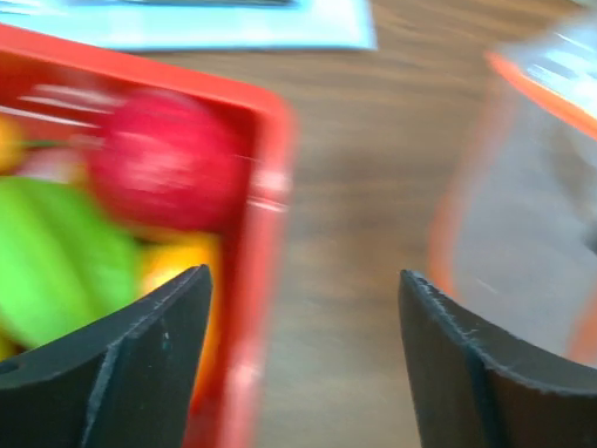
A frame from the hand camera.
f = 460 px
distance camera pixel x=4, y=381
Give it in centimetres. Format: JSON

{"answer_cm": 6.6}

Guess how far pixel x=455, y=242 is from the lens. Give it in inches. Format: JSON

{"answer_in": 14.2}

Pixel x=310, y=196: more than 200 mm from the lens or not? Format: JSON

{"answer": true}

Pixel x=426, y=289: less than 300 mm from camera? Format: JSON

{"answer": true}

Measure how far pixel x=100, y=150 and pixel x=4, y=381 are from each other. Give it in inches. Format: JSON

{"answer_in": 6.1}

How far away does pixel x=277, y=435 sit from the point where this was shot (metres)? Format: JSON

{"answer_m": 0.310}

